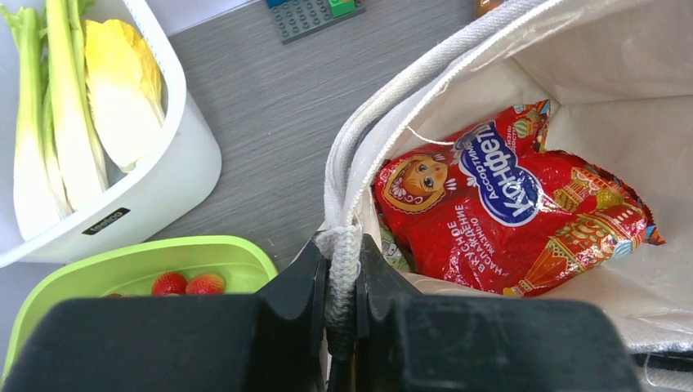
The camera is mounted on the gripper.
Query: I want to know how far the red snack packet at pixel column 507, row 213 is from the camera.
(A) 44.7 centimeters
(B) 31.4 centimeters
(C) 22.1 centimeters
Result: B
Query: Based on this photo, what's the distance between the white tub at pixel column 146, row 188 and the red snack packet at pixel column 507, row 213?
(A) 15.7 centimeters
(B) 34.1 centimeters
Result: B
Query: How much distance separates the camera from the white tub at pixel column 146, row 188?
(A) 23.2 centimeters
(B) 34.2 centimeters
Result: B
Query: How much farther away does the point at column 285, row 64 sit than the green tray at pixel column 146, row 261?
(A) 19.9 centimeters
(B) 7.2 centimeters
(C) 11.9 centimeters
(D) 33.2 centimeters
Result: C
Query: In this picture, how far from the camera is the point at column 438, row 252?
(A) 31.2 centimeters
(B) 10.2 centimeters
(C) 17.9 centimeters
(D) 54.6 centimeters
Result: A
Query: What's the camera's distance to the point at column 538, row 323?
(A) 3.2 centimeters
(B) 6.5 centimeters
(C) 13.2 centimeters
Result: A
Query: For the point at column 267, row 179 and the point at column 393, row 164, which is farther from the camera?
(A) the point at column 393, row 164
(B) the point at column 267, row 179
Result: B
